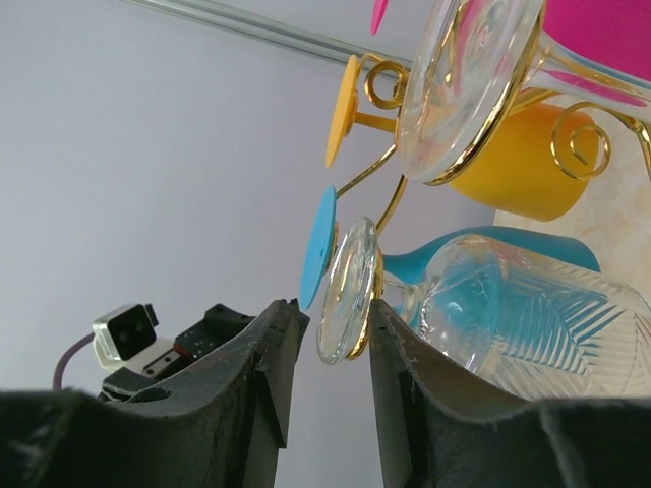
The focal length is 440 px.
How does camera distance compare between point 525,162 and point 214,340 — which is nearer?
point 525,162

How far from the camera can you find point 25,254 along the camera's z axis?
73.0 centimetres

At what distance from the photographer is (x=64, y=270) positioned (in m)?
0.736

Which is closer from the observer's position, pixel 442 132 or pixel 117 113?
pixel 442 132

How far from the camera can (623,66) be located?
0.236m

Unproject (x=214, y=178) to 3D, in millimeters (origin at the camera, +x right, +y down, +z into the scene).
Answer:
(-194, -115, 778)

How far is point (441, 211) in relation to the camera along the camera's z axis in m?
0.827

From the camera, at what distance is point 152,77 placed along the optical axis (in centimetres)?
77.8

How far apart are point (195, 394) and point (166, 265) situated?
729 millimetres

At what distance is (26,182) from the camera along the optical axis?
739 millimetres

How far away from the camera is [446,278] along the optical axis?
170 millimetres

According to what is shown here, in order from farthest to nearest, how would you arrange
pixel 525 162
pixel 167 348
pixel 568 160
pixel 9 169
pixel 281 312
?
pixel 9 169 → pixel 167 348 → pixel 525 162 → pixel 568 160 → pixel 281 312

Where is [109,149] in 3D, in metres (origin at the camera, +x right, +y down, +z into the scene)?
(-0.368, -0.160, 0.760)

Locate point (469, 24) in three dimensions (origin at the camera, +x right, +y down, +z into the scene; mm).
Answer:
(36, -55, 108)

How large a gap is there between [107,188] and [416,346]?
0.771 meters

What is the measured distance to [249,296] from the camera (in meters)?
0.771

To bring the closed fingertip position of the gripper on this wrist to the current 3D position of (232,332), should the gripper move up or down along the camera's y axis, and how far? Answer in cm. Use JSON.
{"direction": "down", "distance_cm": 6.4}

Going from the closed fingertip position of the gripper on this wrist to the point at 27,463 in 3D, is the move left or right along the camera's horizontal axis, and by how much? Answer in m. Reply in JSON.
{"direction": "left", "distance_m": 0.022}

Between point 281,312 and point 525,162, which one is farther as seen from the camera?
point 525,162

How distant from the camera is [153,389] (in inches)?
2.97

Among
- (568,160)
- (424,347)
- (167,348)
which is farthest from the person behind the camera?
(167,348)

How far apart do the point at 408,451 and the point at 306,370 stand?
72.9 cm

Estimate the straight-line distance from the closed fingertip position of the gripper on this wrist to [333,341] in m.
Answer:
0.023

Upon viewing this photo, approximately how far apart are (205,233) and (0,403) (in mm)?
758

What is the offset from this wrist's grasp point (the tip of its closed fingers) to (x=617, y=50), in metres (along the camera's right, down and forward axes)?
(0.158, -0.127, 0.083)

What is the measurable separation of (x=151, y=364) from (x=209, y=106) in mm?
534

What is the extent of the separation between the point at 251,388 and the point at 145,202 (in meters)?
0.745
